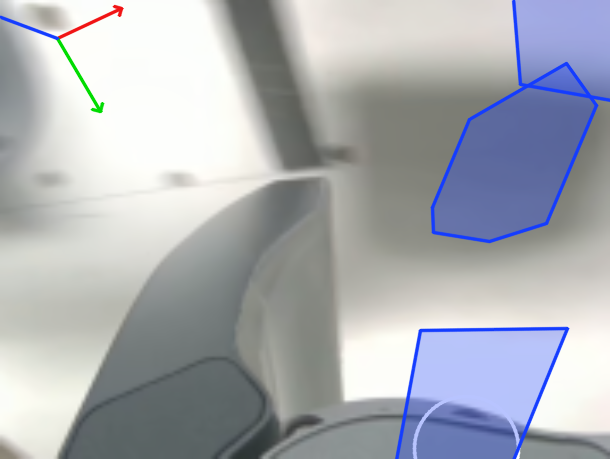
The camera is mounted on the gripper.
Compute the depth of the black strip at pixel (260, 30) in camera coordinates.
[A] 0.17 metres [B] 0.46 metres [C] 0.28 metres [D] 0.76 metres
[A] 0.17 metres

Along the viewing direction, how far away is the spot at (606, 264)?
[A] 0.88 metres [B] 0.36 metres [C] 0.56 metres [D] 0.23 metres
[D] 0.23 metres

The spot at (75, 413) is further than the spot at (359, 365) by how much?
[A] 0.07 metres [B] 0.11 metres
[A] 0.07 metres

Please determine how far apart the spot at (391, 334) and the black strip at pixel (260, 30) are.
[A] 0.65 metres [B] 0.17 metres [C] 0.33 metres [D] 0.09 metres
[B] 0.17 metres

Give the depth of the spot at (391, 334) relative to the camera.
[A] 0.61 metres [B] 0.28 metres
[B] 0.28 metres

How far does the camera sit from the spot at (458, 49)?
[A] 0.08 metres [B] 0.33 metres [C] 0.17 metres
[C] 0.17 metres

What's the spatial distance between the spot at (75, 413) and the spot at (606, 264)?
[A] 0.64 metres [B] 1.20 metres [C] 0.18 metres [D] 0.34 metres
[D] 0.34 metres

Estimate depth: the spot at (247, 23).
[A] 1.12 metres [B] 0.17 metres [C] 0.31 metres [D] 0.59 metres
[B] 0.17 metres

